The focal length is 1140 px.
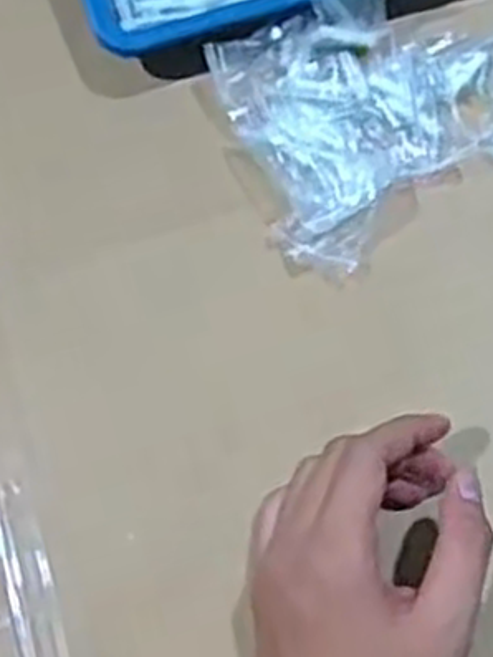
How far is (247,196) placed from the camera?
552mm

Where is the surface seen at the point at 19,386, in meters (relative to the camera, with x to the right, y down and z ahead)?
(-0.104, 0.026, 0.540)

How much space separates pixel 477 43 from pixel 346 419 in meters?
0.20

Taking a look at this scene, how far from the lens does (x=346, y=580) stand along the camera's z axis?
0.43 metres

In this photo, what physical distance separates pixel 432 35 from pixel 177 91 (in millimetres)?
131

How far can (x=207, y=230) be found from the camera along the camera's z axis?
0.55 meters

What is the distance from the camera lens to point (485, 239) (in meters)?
0.54

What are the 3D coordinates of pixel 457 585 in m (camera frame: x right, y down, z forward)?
(0.081, 0.098, 0.436)

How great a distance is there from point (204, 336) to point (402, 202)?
11.5 cm

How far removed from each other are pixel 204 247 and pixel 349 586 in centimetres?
19.1

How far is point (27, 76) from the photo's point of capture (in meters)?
0.58

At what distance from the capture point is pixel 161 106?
1.879ft

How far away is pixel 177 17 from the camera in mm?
563

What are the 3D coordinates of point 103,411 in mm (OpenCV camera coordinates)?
(-65, 37, 534)

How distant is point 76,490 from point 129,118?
0.605 feet

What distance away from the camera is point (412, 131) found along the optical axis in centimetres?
54.1

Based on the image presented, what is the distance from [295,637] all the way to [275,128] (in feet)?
0.78

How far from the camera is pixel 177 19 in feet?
1.81
